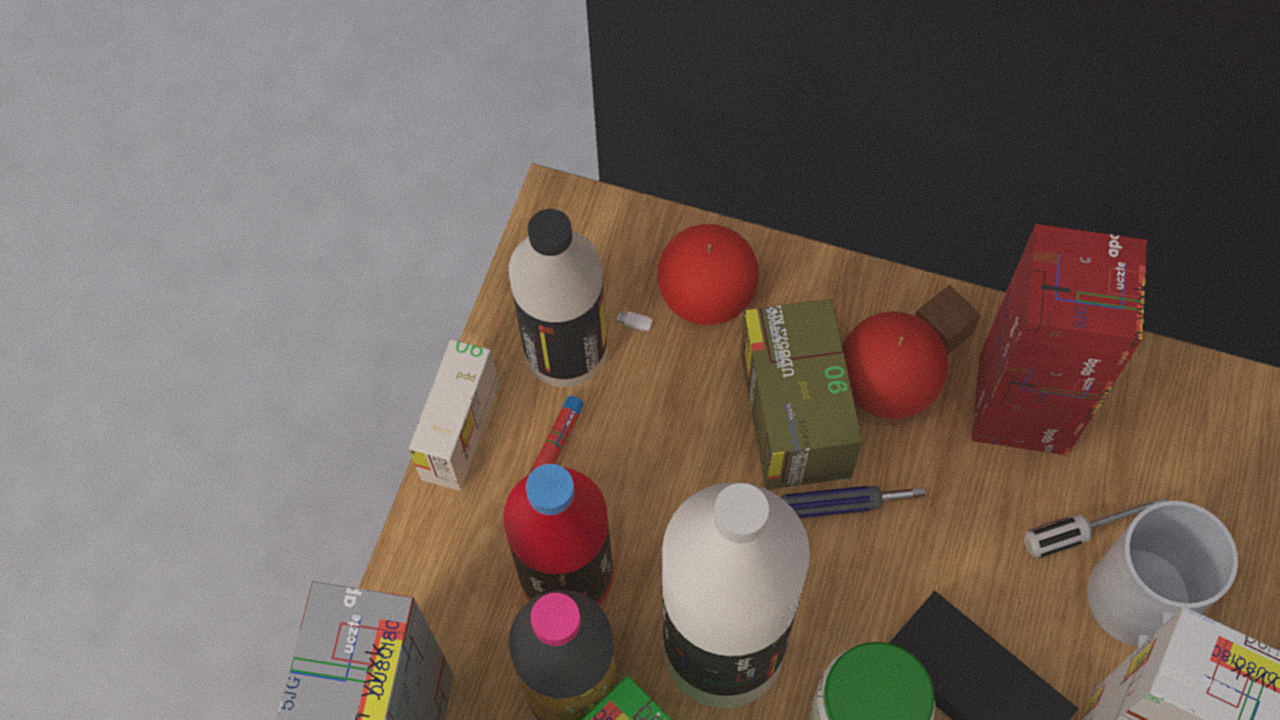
What's the depth to the bottle @ [559, 533]?
[a] 1044 mm
[b] 1508 mm
[a] 1044 mm
If I'm looking through this camera, how far away is the spot at [283, 549]?
[a] 613 mm
[b] 1074 mm
[c] 1880 mm
[c] 1880 mm
Between the spot at [1151, 327] and the cube @ [950, 317], what's closest to the camera?
[a] the spot at [1151, 327]
[b] the cube @ [950, 317]
[b] the cube @ [950, 317]
